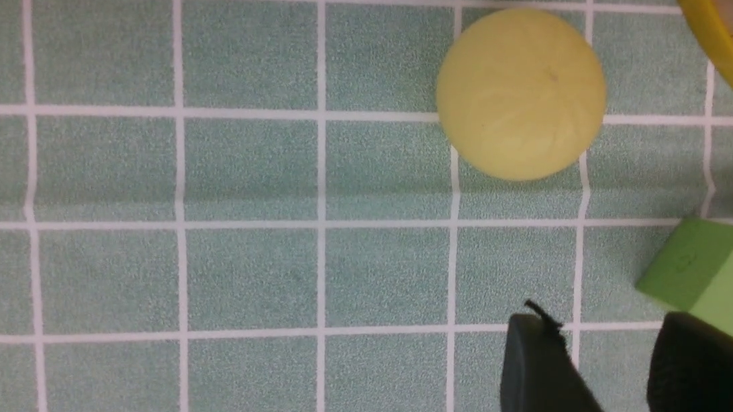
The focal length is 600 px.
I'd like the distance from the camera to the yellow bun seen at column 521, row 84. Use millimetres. 186 millimetres
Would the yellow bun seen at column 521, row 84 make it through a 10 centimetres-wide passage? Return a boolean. true
